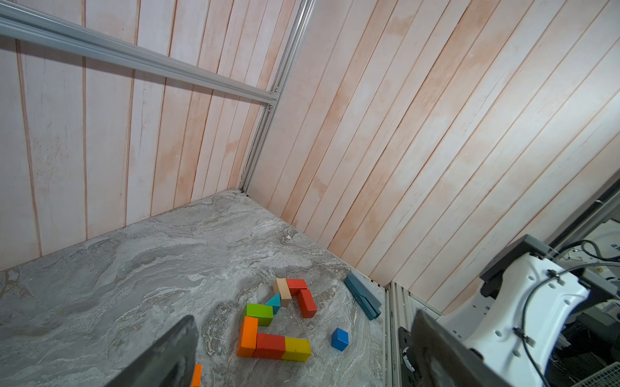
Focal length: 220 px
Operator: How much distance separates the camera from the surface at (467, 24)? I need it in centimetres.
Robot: about 62.0 centimetres
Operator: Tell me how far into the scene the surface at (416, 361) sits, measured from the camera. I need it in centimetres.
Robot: about 8.9 centimetres
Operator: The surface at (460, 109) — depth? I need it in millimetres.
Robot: about 670 millimetres
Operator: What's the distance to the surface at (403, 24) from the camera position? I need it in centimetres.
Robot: about 66.4 centimetres
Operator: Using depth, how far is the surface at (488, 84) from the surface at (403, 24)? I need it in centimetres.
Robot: about 30.3 centimetres
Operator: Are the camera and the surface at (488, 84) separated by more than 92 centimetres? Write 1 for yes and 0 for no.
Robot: 0
